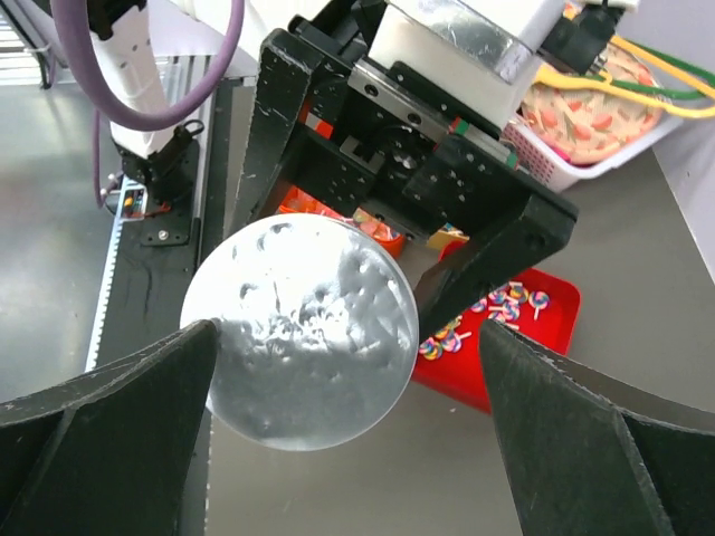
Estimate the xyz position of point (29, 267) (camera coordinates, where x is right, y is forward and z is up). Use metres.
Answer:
(-0.476, 0.628, 0.006)

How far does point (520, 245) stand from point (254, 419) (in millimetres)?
118

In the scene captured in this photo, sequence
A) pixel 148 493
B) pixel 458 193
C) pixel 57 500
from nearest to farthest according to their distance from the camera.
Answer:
pixel 57 500 → pixel 148 493 → pixel 458 193

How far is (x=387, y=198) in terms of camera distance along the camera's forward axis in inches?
9.30

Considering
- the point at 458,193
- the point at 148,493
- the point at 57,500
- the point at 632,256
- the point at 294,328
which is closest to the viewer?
the point at 57,500

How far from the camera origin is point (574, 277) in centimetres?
62.3

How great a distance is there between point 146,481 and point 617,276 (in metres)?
0.673

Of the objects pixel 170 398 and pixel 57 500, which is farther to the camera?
pixel 170 398

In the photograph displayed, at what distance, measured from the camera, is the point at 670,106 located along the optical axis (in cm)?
56.9

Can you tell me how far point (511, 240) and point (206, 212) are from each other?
1.943 feet

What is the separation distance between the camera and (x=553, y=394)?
0.309 feet

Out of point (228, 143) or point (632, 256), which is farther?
point (228, 143)

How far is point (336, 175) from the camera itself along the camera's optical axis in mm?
218

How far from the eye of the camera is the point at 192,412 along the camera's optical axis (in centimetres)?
12.6

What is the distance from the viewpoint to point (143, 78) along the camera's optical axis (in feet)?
1.457

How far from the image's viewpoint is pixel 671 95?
0.585 metres

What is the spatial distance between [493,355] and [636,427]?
6.5 cm

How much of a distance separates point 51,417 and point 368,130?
17.0cm

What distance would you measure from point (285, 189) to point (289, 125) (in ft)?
0.157

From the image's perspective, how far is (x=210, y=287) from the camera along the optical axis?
15.0cm

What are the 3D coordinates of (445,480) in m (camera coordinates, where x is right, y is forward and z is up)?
(0.103, 0.512, -0.246)

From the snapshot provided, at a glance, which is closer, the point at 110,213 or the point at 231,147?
the point at 110,213

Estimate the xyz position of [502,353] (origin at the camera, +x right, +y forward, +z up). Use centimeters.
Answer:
(4.1, 12.5, -2.3)
